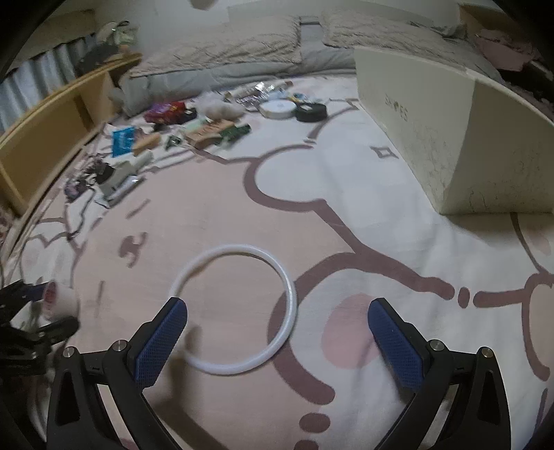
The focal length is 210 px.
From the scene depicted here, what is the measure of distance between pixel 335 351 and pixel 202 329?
76mm

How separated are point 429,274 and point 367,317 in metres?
0.052

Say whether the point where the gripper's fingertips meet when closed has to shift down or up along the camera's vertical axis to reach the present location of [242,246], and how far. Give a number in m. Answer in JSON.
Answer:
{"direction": "up", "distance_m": 0.031}

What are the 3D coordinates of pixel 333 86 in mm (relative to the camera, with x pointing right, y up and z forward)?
(111, 311, 347)

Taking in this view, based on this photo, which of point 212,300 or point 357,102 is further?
point 357,102

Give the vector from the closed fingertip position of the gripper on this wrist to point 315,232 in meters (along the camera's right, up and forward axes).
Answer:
(0.023, 0.041, 0.015)

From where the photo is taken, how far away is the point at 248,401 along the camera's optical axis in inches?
3.28

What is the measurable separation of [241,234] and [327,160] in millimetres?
116

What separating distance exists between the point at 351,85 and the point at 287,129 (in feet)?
0.805

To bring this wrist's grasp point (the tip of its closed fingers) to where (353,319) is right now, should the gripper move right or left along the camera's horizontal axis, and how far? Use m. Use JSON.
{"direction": "right", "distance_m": 0.039}

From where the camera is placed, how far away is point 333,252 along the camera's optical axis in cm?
13.3

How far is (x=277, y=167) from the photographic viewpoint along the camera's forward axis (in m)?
0.200

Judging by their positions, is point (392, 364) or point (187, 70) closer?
point (392, 364)

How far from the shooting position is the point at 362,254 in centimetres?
12.8

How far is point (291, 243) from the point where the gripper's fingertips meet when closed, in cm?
3.6

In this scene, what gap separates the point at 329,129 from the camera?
0.811ft

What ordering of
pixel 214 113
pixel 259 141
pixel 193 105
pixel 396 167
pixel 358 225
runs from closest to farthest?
pixel 358 225 → pixel 396 167 → pixel 259 141 → pixel 214 113 → pixel 193 105

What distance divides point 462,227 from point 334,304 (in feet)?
0.419

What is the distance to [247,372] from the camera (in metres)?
0.093

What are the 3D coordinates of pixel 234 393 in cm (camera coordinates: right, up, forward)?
(-2.3, -8.0, 8.6)

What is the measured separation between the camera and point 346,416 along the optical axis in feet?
0.234

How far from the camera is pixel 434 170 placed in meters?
0.136

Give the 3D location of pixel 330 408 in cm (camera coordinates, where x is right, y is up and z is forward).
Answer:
(2.4, -8.2, 7.6)

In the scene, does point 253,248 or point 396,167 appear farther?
point 396,167

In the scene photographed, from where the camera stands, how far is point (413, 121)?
0.491 ft

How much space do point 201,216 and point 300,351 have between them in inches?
5.09

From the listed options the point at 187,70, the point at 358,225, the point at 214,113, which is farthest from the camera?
the point at 187,70
